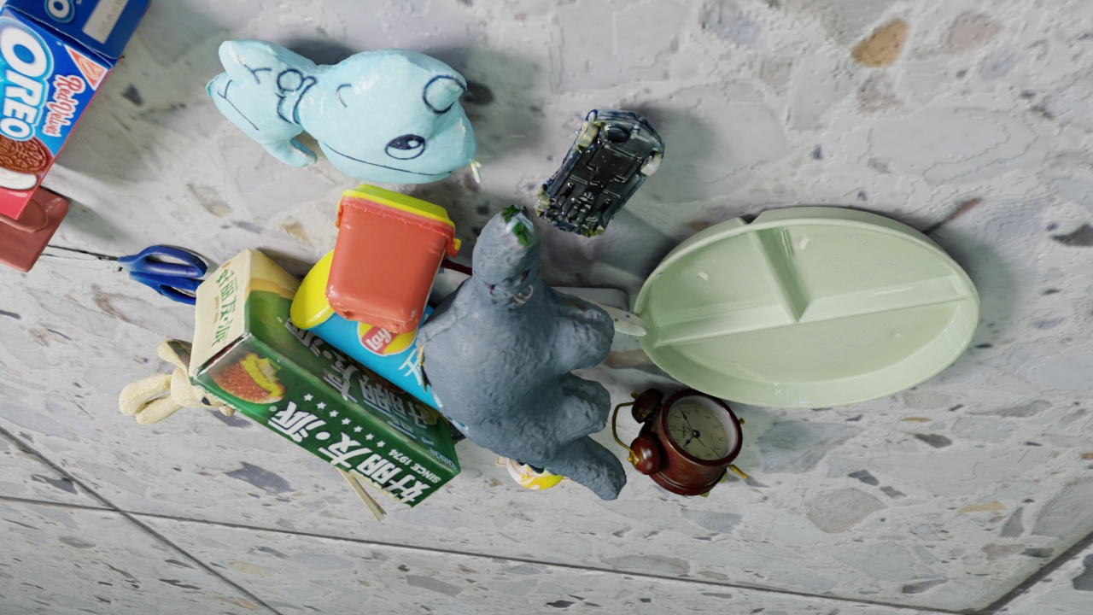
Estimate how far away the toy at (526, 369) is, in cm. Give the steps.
Opposite edges: (461, 283), (623, 488)
True size ≈ 18.6 cm
Apparent size = √((623 − 461)² + (488 − 283)²) = 261 px
Focal length ≈ 780 px
Depth = focal length × true size ÷ apparent size = 780 × 18.6 ÷ 261 = 55.6 cm
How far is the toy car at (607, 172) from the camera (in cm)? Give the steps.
Opposite edges: (639, 114), (564, 231)
True size ≈ 8.2 cm
Apparent size = √((639 − 564)² + (231 − 114)²) = 139 px
Depth = focal length × true size ÷ apparent size = 780 × 8.2 ÷ 139 = 46.0 cm
